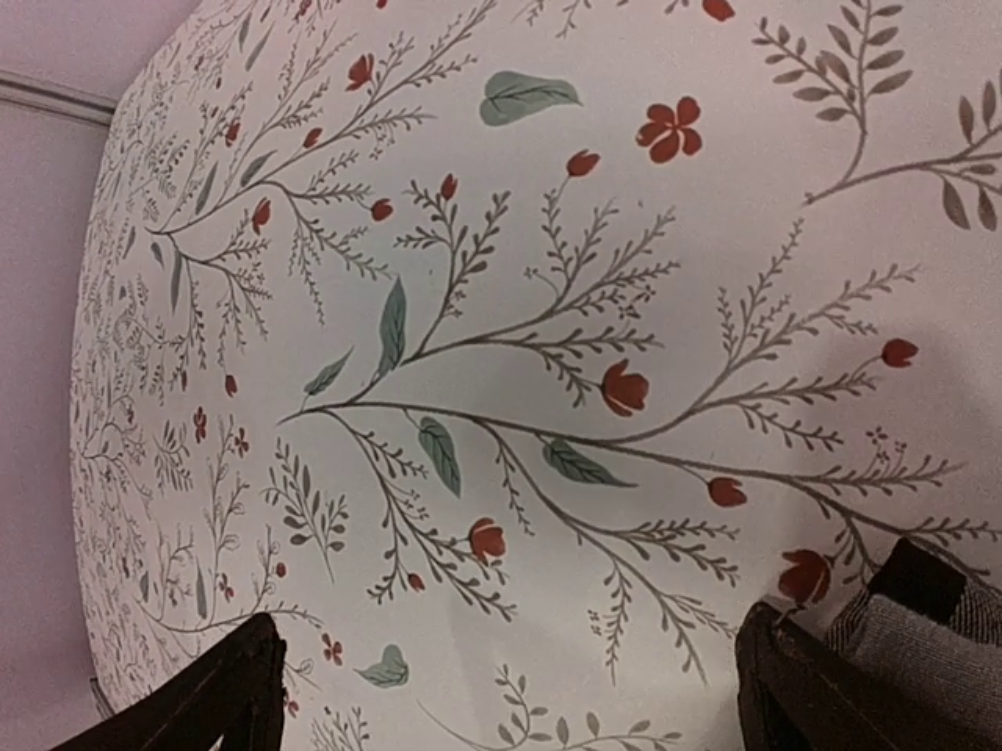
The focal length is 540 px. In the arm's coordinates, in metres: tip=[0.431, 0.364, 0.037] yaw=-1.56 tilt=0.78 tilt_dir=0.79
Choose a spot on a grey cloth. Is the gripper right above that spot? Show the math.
Grey cloth: pixel (916, 645)
Going straight down, the gripper lands at: (579, 602)
Offset right in the image ≈ 0.077 m
Offset up in the image ≈ -0.005 m
Image right, in the arm's axes = (cos(yaw), sin(yaw)) = (cos(-1.56), sin(-1.56)) = (0.011, -1.000)
Image up, in the arm's axes = (-sin(yaw), cos(yaw)) = (1.000, 0.011)
Move = offset right × image right + offset up × image up = 0.077 × (0.011, -1.000) + (-0.005) × (1.000, 0.011) = (-0.004, -0.077) m
Goal = tip + move = (0.431, 0.364) + (-0.004, -0.077) = (0.427, 0.287) m
Length of the move = √((-0.004)² + (-0.077)²) = 0.077 m
Lined up (within 0.02 m)? 0.077 ≥ 0.02, so no
